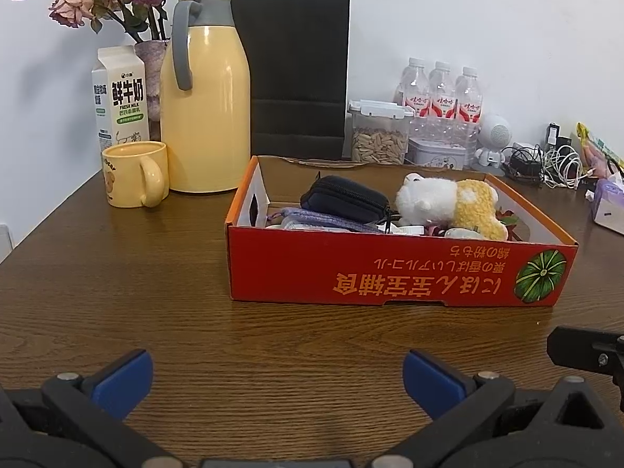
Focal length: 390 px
Q: Which way should the gripper drift, left or right, to bump into the plush toy at (464,204)?
A: right
Q: If the plush toy at (464,204) got shoved away from the dark pouch at (332,194), would it move to the right from the camera's view?
A: yes
